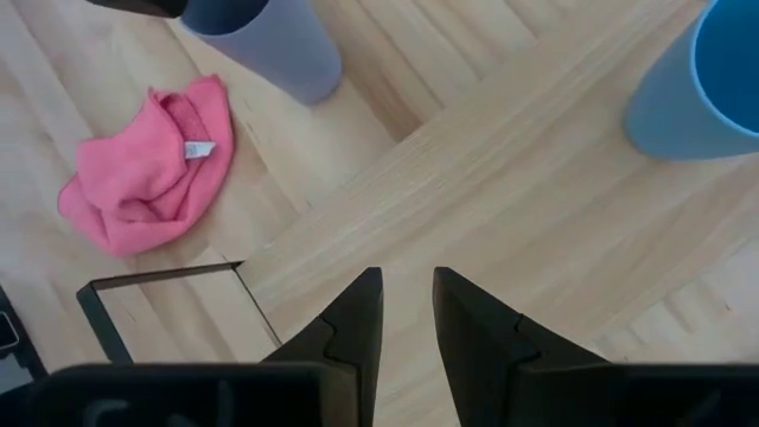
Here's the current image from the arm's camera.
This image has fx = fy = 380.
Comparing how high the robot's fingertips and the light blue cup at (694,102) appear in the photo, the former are lower.
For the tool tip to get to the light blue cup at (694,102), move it 13.3 cm right, 4.4 cm up and 8.4 cm forward.
